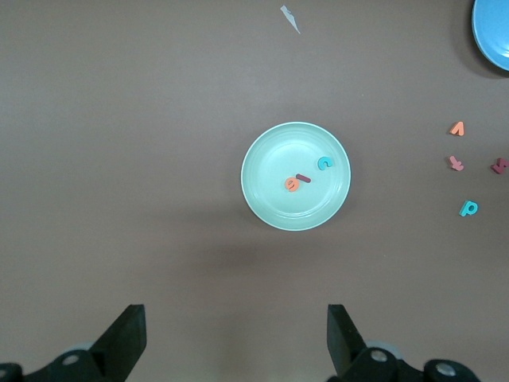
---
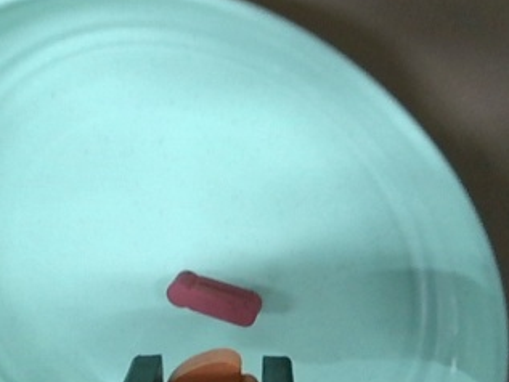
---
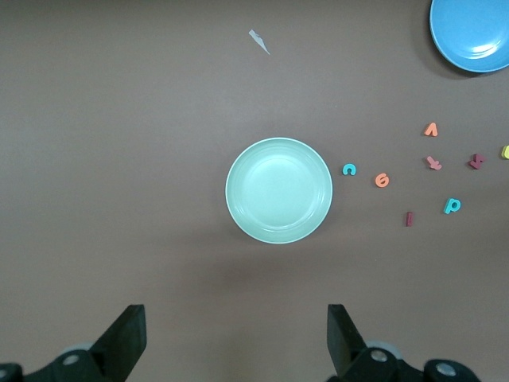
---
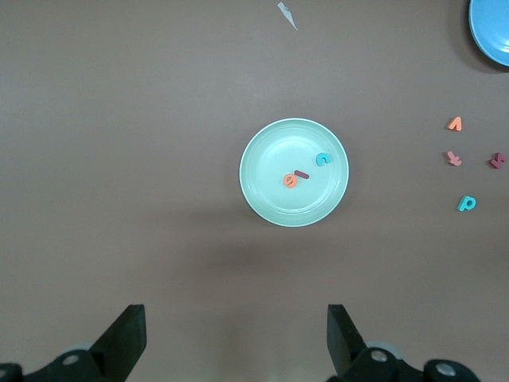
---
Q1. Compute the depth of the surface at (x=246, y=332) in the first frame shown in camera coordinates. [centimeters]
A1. 63.6

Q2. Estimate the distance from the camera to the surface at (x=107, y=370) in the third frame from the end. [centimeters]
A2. 22.0

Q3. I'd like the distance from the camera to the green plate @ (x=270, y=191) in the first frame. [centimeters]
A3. 58.0

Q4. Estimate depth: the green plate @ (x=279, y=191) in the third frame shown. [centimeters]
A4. 59.0

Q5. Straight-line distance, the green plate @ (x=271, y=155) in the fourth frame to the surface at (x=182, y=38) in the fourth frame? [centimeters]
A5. 25.9

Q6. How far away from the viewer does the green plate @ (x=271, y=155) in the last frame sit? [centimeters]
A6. 57.3

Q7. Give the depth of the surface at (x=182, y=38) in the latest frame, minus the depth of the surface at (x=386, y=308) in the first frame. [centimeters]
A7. -8.5

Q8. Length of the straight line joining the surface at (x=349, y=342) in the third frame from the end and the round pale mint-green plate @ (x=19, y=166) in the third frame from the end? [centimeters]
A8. 11.6

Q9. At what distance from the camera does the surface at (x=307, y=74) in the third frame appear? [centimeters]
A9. 56.8

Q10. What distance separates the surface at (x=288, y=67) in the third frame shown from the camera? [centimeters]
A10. 56.6

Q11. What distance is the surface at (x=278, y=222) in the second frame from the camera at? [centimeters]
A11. 18.0

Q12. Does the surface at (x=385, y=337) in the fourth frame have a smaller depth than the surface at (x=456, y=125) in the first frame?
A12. No

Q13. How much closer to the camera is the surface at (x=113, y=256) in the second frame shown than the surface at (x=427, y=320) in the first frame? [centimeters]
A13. 43.0

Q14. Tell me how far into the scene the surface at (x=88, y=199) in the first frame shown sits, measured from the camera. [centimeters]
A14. 58.9

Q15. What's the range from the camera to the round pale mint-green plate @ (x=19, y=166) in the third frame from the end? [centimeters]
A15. 19.6

